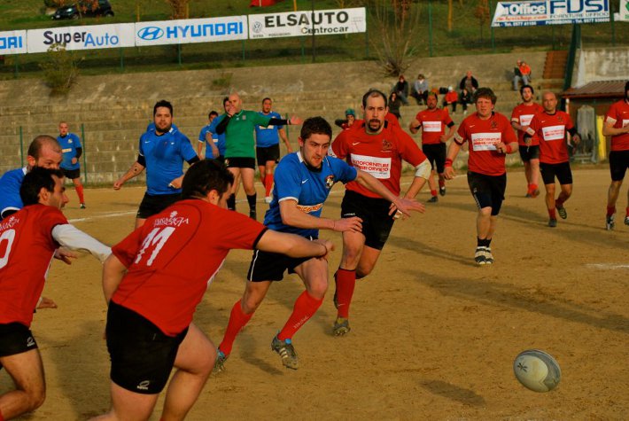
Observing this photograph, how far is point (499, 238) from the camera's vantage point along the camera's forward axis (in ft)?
45.3

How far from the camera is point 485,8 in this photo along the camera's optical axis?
49.5m

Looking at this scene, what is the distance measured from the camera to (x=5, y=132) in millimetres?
36281

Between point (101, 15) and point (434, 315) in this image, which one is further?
point (101, 15)

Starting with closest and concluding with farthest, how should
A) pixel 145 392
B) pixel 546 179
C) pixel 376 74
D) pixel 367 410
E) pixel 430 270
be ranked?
pixel 145 392
pixel 367 410
pixel 430 270
pixel 546 179
pixel 376 74

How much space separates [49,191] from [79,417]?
183 centimetres

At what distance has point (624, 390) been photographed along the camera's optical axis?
6.32 metres

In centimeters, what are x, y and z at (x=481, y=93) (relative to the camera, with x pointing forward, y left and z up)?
(1223, -241, 169)

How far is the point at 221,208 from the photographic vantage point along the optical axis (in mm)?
4723

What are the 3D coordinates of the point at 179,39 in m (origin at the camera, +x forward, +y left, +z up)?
(42.25, 6.73, 8.52)

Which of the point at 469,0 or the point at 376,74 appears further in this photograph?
the point at 469,0

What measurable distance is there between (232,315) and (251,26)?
36.3 metres

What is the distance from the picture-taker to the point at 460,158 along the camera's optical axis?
3133 cm

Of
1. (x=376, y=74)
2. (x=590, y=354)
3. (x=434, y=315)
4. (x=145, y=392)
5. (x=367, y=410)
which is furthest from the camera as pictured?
(x=376, y=74)

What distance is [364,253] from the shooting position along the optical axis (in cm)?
897

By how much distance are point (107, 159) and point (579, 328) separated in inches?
1104

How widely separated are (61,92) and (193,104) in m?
8.01

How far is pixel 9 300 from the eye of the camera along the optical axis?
5180mm

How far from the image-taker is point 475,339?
8.00 meters

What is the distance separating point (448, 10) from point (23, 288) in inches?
1980

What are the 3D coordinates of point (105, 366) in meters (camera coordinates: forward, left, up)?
(7.50, 1.85, -1.38)

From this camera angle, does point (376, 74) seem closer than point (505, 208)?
No

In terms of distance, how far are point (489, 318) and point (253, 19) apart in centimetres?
3533
